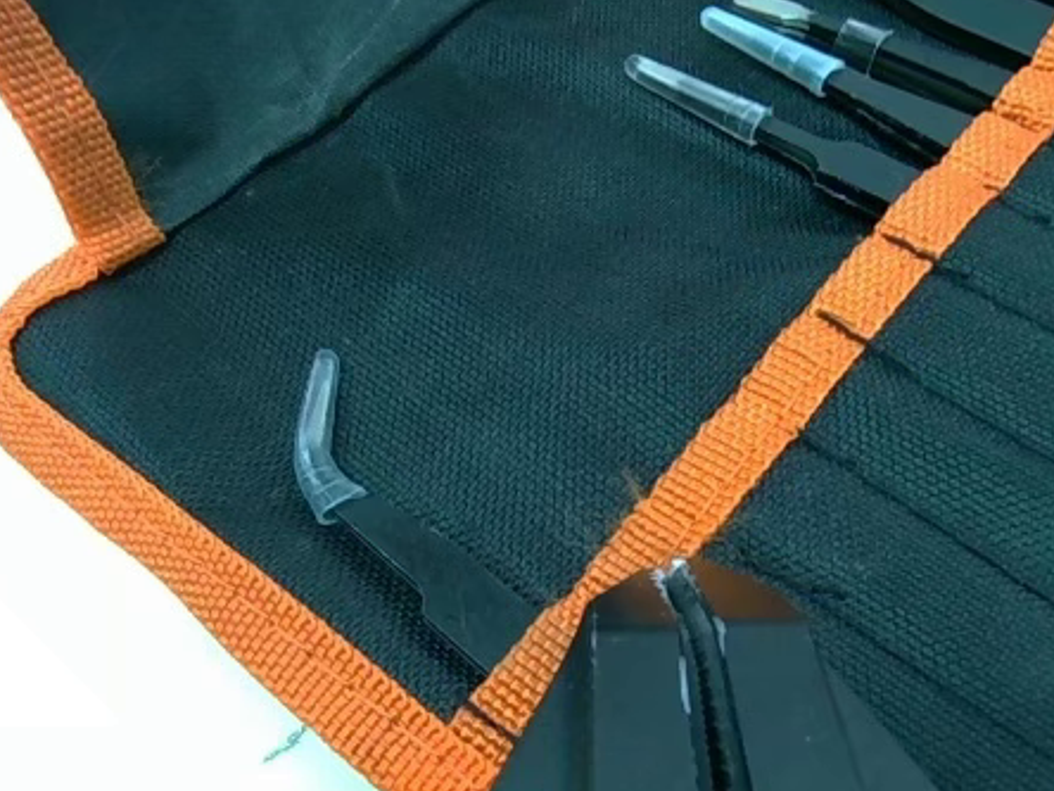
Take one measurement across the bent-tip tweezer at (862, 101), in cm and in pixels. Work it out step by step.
Actual size ≈ 4.2 cm
Edge pixels: (710, 35), (952, 140)
Size in the image = sqrt((952 - 710)^2 + (140 - 35)^2) = 264 px
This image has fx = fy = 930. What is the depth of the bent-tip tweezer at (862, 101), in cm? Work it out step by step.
Depth = focal length * actual size / size in the image = 930 * 4.2 / 264 = 14.8 cm
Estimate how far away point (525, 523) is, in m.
0.11
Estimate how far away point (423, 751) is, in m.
0.10
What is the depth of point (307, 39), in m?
0.14
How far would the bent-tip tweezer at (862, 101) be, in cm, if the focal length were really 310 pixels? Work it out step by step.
Depth = focal length * actual size / size in the image = 310 * 4.2 / 264 = 4.9 cm
